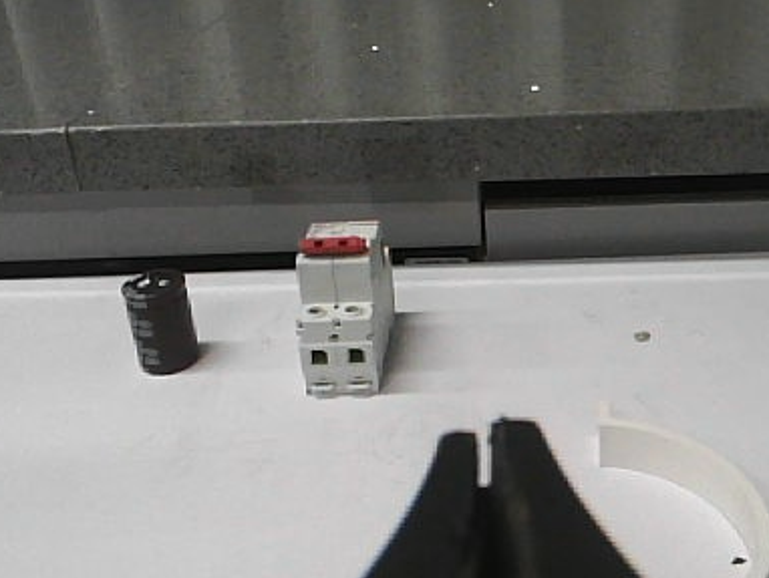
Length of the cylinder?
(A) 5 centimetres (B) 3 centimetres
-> A
